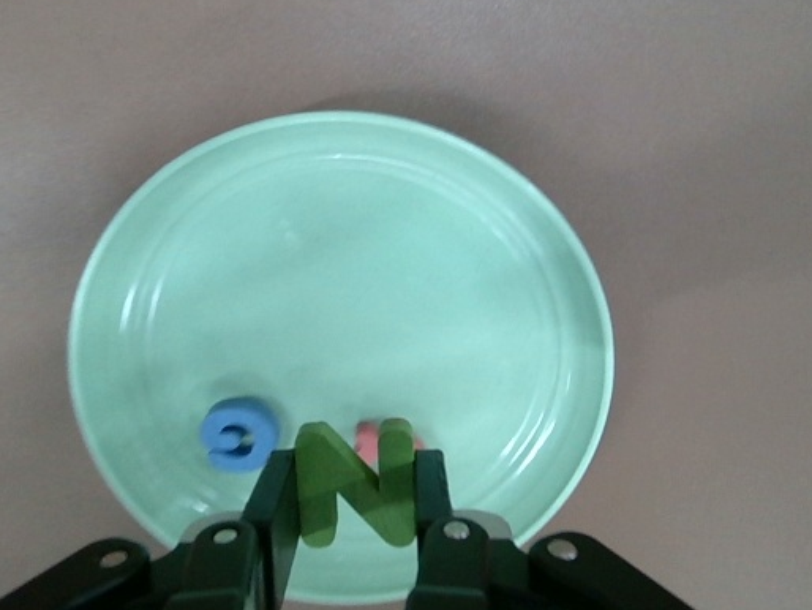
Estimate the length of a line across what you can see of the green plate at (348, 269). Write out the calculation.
Actual span ≈ 19.0 cm
Edge pixels: (69, 330), (608, 325)
Apparent span = √((608 - 69)² + (330 - 325)²) = 539 px
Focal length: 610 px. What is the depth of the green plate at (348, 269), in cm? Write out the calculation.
Distance = focal length × actual span / apparent span = 610 × 19.0 / 539 = 21.5 cm
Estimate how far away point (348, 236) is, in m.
0.23
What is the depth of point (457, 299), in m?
0.24
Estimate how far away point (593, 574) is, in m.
0.10
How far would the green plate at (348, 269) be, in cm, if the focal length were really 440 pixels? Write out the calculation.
Distance = focal length × actual span / apparent span = 440 × 19.0 / 539 = 15.5 cm
